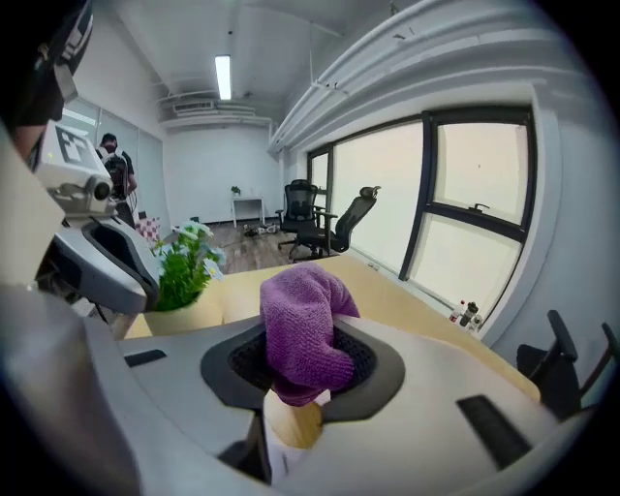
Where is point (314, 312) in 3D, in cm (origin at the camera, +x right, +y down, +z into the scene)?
(0.5, 3.9, 7.8)

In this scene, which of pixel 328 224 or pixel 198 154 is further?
pixel 198 154

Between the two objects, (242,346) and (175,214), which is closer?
(242,346)

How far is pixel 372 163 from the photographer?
1656 mm

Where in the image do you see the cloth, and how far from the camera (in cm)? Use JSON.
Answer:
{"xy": [300, 333], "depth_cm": 6.7}

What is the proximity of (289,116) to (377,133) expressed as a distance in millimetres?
1224

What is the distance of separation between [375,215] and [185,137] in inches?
183.39

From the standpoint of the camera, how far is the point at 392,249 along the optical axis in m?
1.582

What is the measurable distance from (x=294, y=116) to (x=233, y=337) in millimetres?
2439

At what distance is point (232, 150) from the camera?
3.173 metres

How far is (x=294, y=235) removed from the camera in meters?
2.984

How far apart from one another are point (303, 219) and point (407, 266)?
1.682m

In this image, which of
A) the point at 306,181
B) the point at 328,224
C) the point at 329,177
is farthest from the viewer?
the point at 329,177

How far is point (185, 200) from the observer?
123.23 inches

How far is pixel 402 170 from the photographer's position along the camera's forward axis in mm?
1296

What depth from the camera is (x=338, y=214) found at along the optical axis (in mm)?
2559

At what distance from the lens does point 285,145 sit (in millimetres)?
3050

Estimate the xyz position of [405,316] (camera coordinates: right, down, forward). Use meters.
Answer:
(0.196, 0.144, 0.234)
